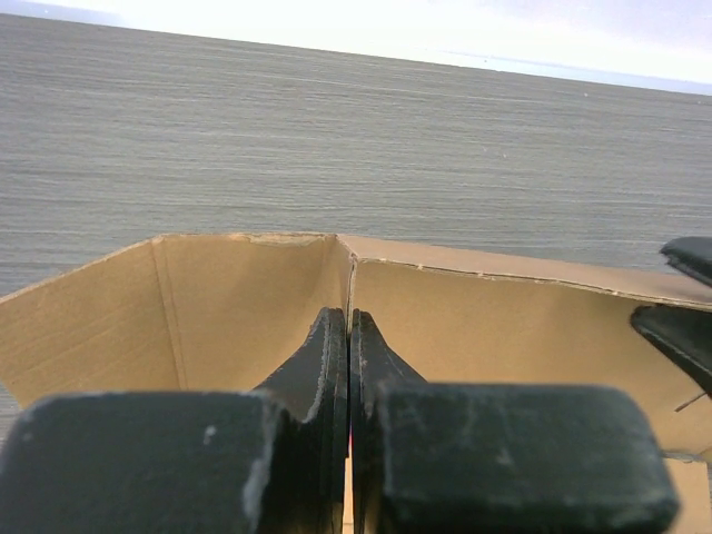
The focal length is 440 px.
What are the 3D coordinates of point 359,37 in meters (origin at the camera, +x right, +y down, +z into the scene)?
(0.003, -0.244, 0.456)

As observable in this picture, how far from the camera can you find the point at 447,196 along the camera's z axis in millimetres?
402

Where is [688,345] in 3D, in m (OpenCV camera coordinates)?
(0.116, 0.027, 0.151)

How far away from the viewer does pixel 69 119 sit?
1.197 ft

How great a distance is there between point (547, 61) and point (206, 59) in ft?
1.224

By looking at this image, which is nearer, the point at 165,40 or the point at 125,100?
the point at 125,100

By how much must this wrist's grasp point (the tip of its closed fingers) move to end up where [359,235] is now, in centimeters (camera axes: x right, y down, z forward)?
(0.6, -4.7, 22.2)

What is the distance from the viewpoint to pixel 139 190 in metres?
0.353

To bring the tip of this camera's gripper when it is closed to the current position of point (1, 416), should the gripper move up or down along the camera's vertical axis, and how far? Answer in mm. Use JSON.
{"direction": "down", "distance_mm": 77}

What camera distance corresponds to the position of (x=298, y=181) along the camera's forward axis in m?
0.380

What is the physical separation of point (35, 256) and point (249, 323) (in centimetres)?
22.8

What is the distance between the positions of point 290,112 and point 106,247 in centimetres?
19.7

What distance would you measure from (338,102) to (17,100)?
0.274 m

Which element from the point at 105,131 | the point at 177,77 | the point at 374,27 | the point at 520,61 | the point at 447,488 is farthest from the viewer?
the point at 520,61

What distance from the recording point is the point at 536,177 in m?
0.428

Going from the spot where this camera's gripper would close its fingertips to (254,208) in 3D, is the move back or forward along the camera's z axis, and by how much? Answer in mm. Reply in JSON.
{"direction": "forward", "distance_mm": 215}

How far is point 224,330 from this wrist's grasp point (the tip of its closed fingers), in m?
0.075

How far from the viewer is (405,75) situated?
44.6 centimetres

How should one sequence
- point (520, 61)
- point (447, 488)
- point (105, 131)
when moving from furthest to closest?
point (520, 61) > point (105, 131) > point (447, 488)

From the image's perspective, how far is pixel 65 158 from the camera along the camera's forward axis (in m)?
0.352

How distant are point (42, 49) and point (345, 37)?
0.919 feet

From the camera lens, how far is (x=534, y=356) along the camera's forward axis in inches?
9.14

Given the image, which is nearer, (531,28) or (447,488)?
(447,488)

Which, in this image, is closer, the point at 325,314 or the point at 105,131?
the point at 325,314

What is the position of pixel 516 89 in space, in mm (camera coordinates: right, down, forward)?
(172, -193, 466)

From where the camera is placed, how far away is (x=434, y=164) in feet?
1.352

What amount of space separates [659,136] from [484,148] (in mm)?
217
